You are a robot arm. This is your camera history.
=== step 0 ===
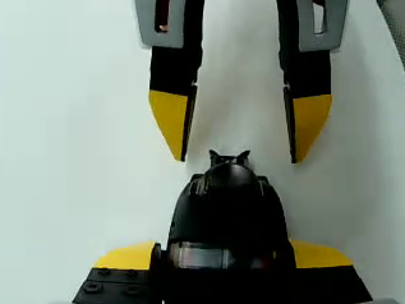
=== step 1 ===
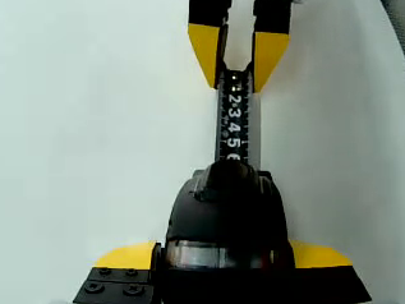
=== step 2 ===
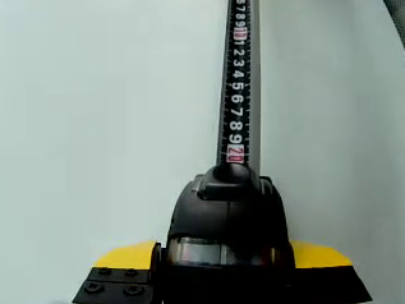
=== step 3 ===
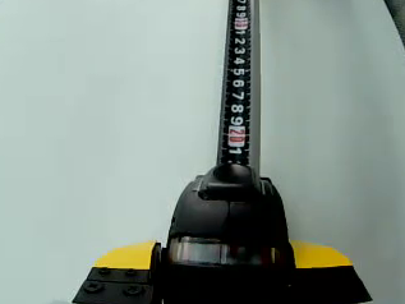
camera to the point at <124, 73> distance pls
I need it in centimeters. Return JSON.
{"value_cm": 21.8}
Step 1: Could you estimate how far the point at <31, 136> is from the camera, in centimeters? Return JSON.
{"value_cm": 21.3}
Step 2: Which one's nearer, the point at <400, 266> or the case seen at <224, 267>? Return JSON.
{"value": "case seen at <224, 267>"}
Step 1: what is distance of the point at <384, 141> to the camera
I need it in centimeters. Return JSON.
{"value_cm": 16.5}
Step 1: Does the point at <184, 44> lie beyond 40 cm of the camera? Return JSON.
{"value": false}
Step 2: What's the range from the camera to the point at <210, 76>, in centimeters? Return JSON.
{"value_cm": 20.3}
